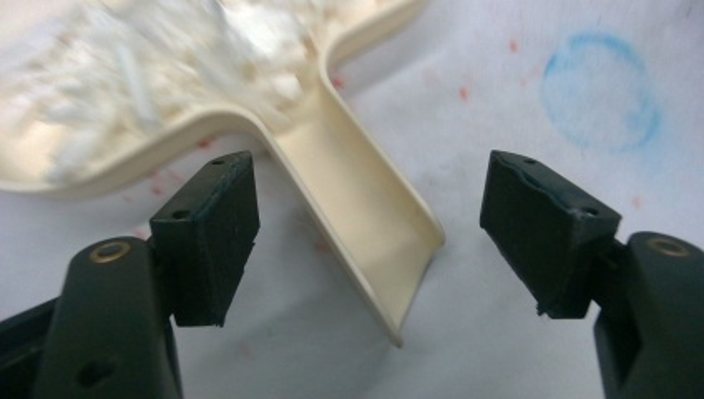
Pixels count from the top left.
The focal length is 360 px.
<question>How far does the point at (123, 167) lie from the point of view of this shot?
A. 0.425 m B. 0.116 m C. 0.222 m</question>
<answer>B</answer>
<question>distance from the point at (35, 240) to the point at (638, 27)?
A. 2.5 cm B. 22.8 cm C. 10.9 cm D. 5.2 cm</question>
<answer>B</answer>
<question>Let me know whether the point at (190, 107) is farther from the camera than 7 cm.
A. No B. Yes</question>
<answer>B</answer>
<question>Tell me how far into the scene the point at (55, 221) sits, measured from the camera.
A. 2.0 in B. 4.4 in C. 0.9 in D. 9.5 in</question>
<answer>B</answer>
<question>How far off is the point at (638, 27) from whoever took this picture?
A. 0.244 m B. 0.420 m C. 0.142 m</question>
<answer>C</answer>
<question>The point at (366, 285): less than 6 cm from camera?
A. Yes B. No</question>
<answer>B</answer>
